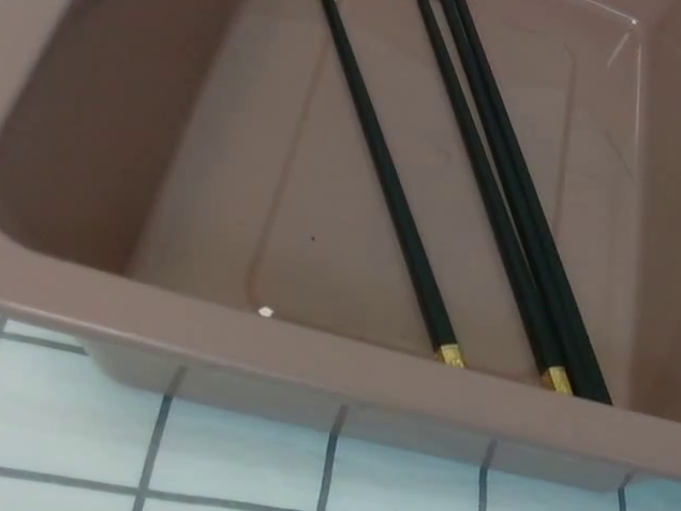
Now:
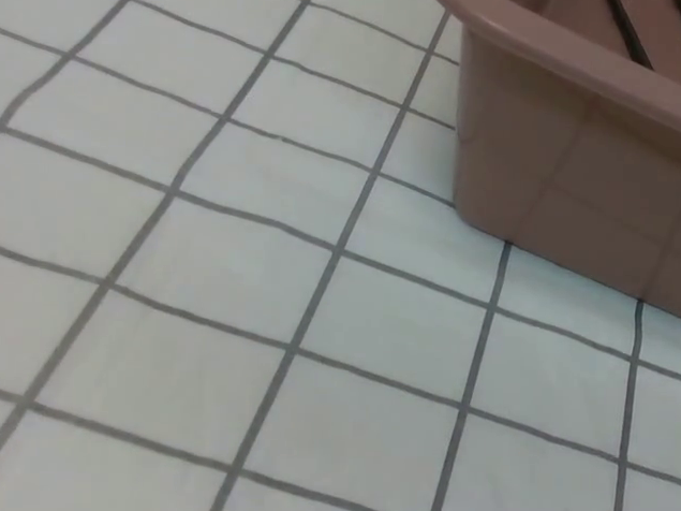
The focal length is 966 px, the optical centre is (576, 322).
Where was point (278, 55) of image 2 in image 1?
out of view
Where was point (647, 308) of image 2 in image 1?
[341, 441]
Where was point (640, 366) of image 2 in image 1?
out of view
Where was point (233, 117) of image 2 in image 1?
out of view
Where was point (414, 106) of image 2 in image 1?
hidden
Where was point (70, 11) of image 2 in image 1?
out of view
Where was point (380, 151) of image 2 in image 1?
hidden
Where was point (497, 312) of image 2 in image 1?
[148, 497]
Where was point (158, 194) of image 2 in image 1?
out of view
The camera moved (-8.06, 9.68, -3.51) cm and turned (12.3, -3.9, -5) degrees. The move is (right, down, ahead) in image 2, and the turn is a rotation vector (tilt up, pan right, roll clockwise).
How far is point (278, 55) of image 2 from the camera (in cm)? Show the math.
Match in image 1: out of view, so can't triangulate
Depth ≈ 33.4 cm
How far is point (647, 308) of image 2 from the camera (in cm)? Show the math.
Match in image 1: (341, 441)
Lens distortion: small
With the camera's turn undone = (341, 441) rotated by (-12.3, 3.9, 5) degrees = (381, 638)
Disparity in y = 638 - 308 = 330 px
Pixels from centre = 638 - 322 = 316 px
Depth = (focal length × move down - pixels from centre × move ahead) / disparity = (966 × 9.68 - 316 × (-3.51)) / 330 = (9350.88 - (-1109.16)) / 330 = 10460.04 / 330 = 31.7 cm
